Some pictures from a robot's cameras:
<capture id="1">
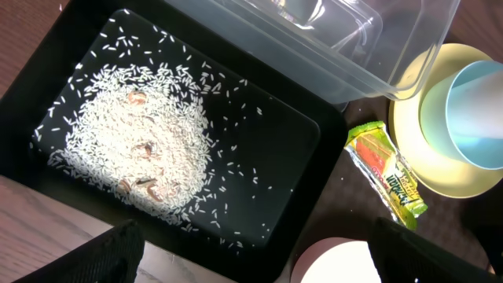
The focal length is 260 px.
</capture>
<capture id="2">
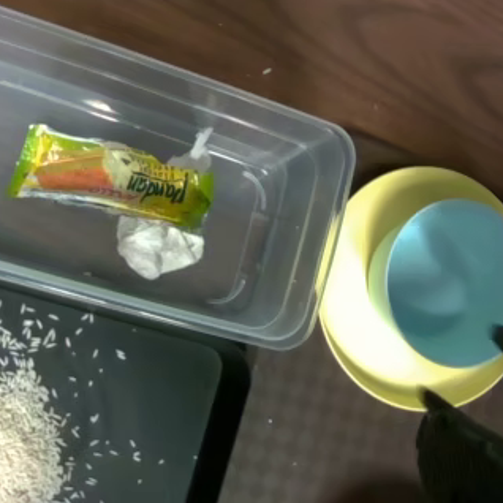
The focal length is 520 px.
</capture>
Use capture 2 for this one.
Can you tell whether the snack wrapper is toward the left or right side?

left

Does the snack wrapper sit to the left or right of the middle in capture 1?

right

